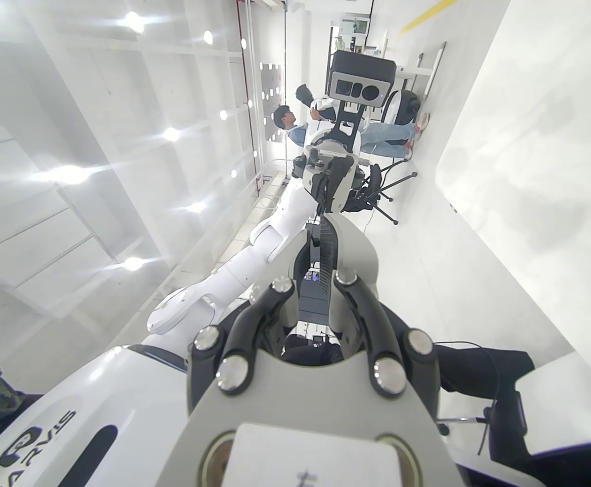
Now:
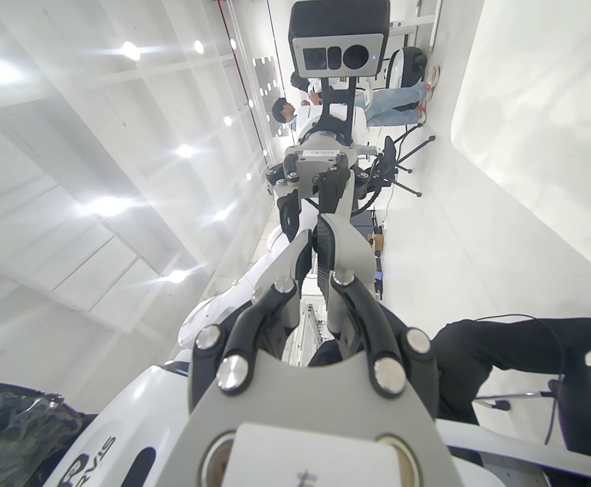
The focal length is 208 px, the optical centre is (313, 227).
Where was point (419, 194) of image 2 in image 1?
[396, 222]
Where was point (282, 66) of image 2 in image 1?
[288, 76]
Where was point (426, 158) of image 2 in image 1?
[406, 191]
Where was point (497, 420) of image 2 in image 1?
hidden
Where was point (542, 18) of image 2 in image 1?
[519, 101]
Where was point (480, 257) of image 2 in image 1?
[440, 287]
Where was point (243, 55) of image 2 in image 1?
[251, 56]
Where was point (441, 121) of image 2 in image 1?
[424, 161]
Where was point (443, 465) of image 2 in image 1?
on the gripper
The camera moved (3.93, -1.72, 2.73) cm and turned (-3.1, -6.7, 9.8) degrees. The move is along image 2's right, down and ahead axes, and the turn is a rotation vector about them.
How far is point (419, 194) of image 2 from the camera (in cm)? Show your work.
Match in image 1: (396, 222)
Lens distortion: small
Without the rotation = (396, 222) rotated by (3.1, 6.7, -9.8) degrees = (423, 193)
Parallax in x = 423 − 419 = 4 px, too small to triangulate
Estimated depth ≈ 246.8 cm
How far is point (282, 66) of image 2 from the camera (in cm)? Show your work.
Match in image 1: (288, 76)
Lens distortion: small
Without the rotation = (288, 76) rotated by (3.1, 6.7, -9.8) degrees = (285, 65)
Parallax in x = 285 − 282 = 3 px, too small to triangulate
Estimated depth ≈ 511.5 cm
